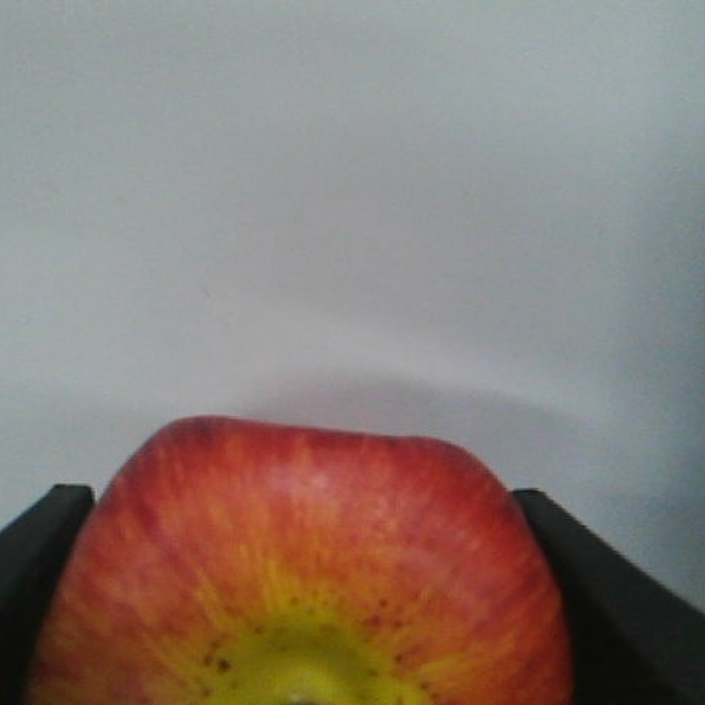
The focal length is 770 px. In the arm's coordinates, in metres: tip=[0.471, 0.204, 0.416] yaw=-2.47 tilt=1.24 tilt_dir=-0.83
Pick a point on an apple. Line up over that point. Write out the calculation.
Apple: at (304, 626)
Spot straight below the gripper: (306, 547)
Error right in the image ~ 0.002 m
Error up in the image ~ -0.025 m
Image right, in the arm's axes = (cos(yaw), sin(yaw)) = (cos(-2.47), sin(-2.47)) = (-0.783, -0.622)
Image up, in the arm's axes = (-sin(yaw), cos(yaw)) = (0.622, -0.783)
Move = error right * image right + error up * image up = 0.002 * (-0.783, -0.622) + (-0.025) * (0.622, -0.783) = (-0.017, 0.018) m
Target = tip + move = (0.471, 0.204) + (-0.017, 0.018) = (0.454, 0.222) m
Distance to move = sqrt((-0.017)**2 + 0.018**2) = 0.025 m
Lined up before moving (within 0.02 m)? 0.025 >= 0.02, so no
